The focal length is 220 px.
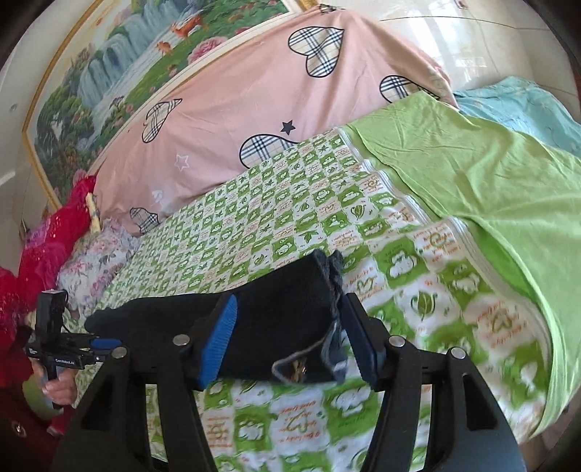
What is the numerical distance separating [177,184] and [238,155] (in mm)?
241

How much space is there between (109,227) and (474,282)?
1174 mm

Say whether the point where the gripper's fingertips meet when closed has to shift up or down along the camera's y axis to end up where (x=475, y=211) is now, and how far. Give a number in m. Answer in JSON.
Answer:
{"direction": "up", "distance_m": 0.069}

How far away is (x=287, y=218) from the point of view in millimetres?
400

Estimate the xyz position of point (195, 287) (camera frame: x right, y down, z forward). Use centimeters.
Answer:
(-17.5, 9.1, 39.1)

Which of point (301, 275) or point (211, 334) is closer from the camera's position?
point (211, 334)

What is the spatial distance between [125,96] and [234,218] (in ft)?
2.971

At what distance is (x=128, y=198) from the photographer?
718mm

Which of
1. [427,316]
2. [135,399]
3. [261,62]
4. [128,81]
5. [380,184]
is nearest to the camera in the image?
[135,399]

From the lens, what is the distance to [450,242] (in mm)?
159

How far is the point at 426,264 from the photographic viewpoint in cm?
16.8

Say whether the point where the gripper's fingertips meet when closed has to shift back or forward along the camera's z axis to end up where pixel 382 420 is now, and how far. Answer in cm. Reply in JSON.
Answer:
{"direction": "back", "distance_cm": 8.7}

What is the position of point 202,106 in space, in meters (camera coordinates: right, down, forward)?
(-0.274, -0.425, 0.583)

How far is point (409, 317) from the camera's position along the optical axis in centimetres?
14.7

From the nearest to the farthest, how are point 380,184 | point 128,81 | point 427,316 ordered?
point 427,316 → point 380,184 → point 128,81

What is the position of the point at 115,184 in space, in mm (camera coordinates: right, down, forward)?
(-698, -224, 685)

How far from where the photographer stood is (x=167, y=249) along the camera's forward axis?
604 mm

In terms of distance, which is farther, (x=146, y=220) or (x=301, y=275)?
(x=146, y=220)

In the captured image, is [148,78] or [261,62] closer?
[261,62]

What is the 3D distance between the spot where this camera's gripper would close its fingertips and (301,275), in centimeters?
5.2

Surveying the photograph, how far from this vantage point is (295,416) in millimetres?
127

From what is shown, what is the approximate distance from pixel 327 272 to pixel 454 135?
1.358 ft

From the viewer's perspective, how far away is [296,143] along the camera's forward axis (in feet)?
2.079

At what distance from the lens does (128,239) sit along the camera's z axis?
808 mm

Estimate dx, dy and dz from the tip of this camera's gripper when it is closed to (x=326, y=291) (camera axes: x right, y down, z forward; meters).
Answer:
(0.027, 0.002, 0.035)

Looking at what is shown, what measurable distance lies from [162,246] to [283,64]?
680mm

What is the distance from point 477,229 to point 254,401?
24.4 cm
